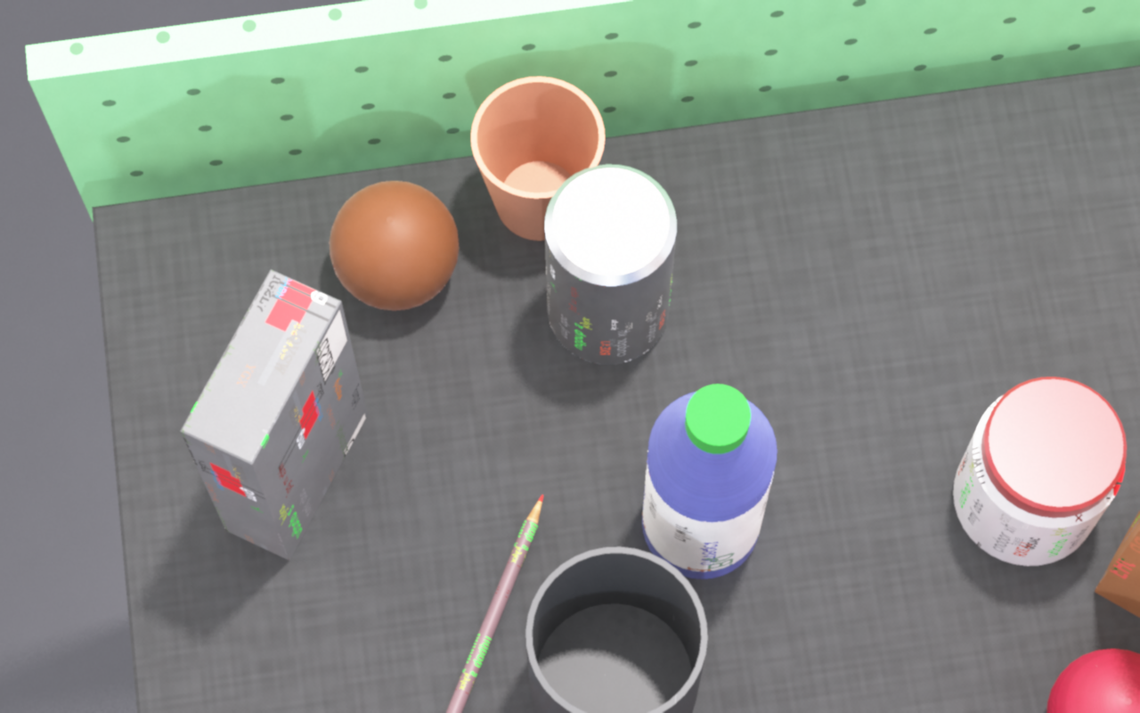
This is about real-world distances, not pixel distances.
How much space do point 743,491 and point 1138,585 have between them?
222mm

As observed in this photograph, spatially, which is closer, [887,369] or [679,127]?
[887,369]

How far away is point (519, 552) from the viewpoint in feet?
4.339

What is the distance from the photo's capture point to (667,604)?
1.278 m

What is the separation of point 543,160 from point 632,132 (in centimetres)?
8.5

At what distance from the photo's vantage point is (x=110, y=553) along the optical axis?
7.460ft

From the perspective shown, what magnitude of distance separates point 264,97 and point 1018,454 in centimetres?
44.2

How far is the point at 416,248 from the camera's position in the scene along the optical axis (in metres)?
1.322

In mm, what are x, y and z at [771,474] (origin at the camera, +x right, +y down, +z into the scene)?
(97, 57, 1217)

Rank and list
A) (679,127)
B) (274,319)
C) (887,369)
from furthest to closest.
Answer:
(679,127), (887,369), (274,319)

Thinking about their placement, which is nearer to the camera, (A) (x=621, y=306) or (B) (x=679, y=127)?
(A) (x=621, y=306)

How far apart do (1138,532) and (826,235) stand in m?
0.266

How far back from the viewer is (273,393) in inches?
46.66

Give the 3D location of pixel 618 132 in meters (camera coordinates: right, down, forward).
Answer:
(0.028, -0.130, 1.464)

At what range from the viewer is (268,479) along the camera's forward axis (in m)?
1.215

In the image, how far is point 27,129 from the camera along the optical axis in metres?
2.419

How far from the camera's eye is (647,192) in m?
1.268
